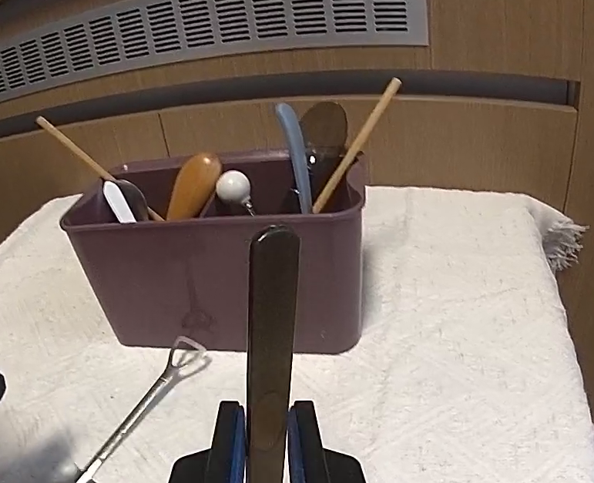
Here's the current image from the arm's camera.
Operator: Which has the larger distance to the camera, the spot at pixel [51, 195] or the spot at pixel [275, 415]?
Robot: The spot at pixel [51, 195].
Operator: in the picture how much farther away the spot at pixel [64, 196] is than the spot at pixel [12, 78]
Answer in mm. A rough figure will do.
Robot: Around 90 millimetres.
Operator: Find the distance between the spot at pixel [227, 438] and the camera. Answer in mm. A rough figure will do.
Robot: Around 97 millimetres.
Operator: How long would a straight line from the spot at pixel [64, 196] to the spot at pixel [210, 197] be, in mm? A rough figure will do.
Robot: Around 380 millimetres.
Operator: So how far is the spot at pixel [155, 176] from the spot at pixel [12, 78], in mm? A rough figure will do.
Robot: Around 353 millimetres.
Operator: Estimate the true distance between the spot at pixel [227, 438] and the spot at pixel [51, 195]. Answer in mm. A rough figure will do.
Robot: Around 605 millimetres.
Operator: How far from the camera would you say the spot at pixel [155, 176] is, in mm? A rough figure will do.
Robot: Around 328 millimetres.
